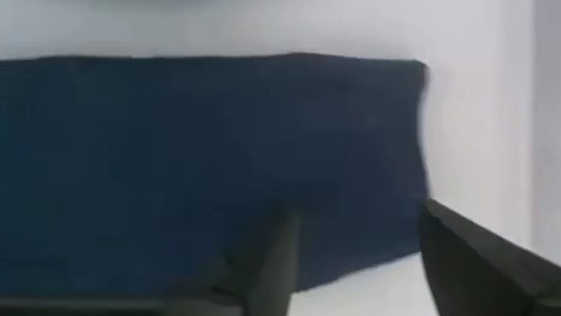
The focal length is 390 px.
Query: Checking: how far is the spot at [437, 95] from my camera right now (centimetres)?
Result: 19 centimetres
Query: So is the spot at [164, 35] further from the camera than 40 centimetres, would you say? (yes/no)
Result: No
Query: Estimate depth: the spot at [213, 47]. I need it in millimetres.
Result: 175 millimetres
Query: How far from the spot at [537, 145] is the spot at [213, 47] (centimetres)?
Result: 17 centimetres
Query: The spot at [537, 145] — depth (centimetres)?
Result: 20 centimetres
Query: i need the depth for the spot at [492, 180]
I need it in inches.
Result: 8 inches
